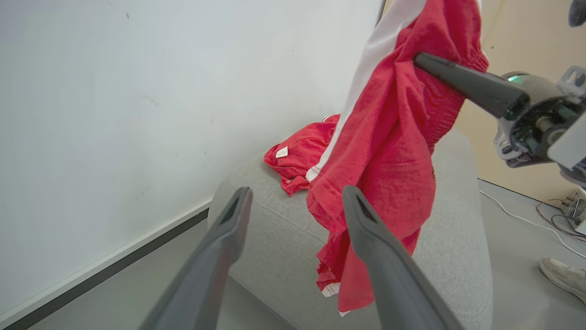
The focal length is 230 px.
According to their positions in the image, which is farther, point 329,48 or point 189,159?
point 329,48

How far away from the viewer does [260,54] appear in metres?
0.74

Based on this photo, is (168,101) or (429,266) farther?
(168,101)

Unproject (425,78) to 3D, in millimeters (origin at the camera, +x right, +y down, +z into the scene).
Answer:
(111, -73, 188)

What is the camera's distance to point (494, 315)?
65.1 cm

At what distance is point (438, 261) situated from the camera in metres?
0.35

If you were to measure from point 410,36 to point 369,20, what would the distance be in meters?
1.44

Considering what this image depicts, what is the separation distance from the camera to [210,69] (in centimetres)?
60.7

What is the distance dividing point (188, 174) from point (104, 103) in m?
0.29

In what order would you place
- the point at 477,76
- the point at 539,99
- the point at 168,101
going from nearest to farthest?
the point at 539,99
the point at 477,76
the point at 168,101

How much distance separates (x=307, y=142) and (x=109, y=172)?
44.3 centimetres

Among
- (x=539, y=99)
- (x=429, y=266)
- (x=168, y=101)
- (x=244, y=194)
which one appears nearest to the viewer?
(x=244, y=194)

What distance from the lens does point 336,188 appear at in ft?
0.61

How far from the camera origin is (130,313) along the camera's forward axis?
1.649 feet

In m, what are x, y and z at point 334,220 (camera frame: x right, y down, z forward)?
(0.034, 0.045, 0.180)

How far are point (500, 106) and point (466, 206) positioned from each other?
410 mm

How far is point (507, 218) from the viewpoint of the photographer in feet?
3.66

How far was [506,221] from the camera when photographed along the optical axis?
1094 mm

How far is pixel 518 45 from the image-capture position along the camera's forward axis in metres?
1.12

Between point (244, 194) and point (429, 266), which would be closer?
point (244, 194)

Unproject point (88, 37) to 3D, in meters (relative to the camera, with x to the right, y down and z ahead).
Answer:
(-0.357, -0.224, 0.381)

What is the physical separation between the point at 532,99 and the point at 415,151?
0.08 m

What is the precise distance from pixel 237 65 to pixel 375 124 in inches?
23.89
